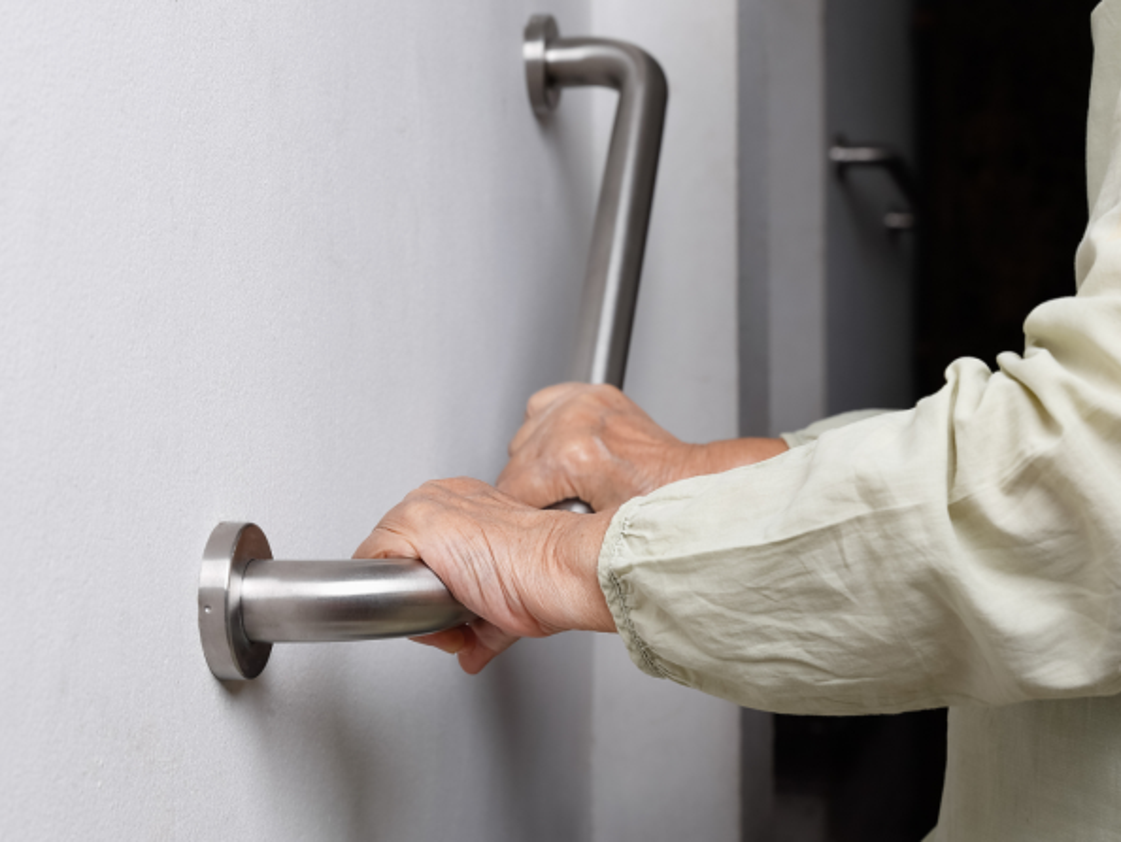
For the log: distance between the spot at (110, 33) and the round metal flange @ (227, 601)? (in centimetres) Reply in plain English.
Measured point to point, the spot at (110, 33) and the round metal flange @ (227, 601) are 27.5 centimetres apart.
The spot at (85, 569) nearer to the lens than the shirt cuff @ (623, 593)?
yes
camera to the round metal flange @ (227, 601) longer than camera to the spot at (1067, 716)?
no
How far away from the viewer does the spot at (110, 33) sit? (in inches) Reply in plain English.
The range from the camera to the spot at (110, 33) is 25.1 inches.
